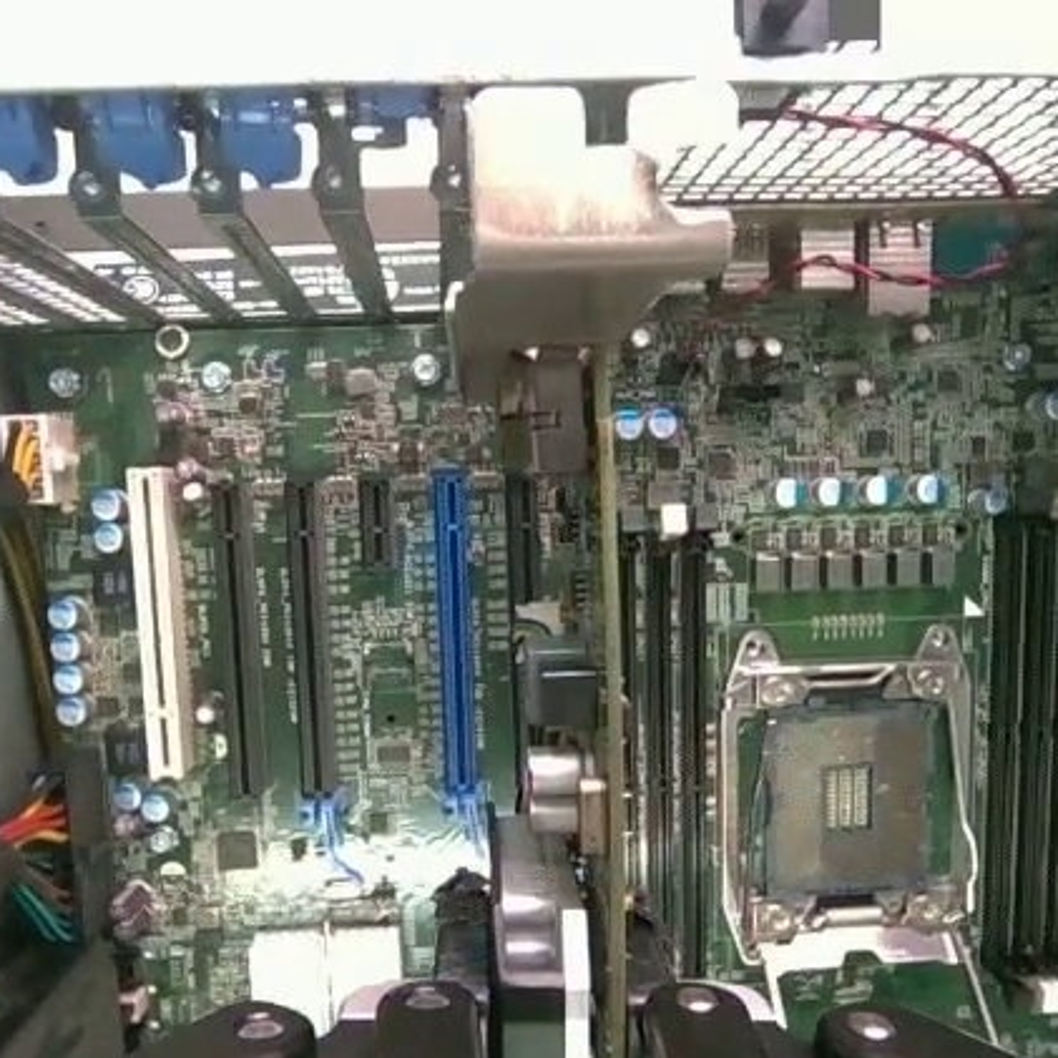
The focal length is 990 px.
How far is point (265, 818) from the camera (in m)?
0.29
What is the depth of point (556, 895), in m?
0.13
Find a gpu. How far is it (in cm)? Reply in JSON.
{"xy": [549, 941], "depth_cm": 11.9}
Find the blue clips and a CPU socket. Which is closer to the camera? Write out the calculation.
Blue clips: pixel (131, 141), depth: about 15.3 cm
CPU socket: pixel (843, 792), depth: about 29.7 cm
Depths: 15.3 < 29.7
Closer to the camera: blue clips
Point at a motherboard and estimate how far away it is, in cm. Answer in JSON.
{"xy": [317, 403], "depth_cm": 27.7}
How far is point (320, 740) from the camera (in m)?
0.28
